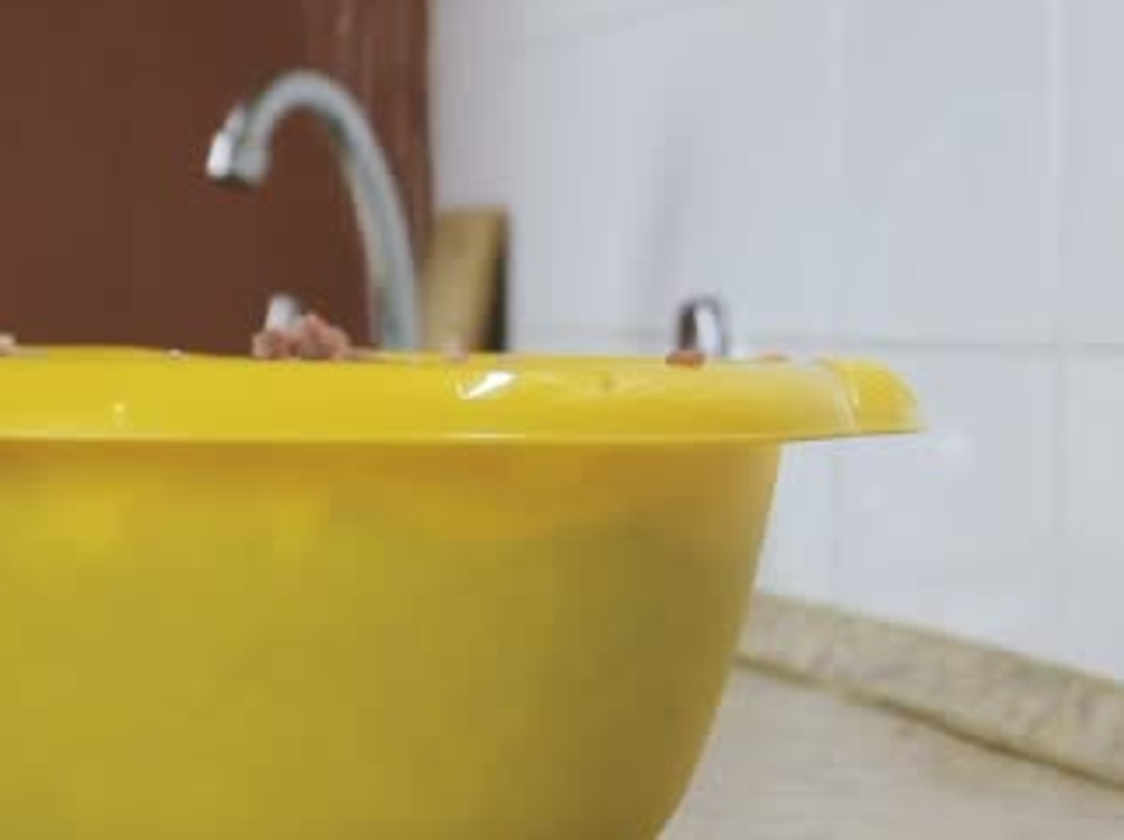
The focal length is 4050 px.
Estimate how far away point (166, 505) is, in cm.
114.8
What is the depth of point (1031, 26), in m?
1.604
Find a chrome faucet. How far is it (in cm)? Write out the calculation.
Location: (358, 176)
Opposite edges: (264, 89), (418, 341)
Size in pixels = sqrt((418 - 264)**2 + (341 - 89)**2) = 295 px
Actual size ~ 15.0 cm
Distance = focal length * actual size / size in pixels = 4050 * 15.0 / 295 = 205.9 cm
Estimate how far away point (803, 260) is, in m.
1.799
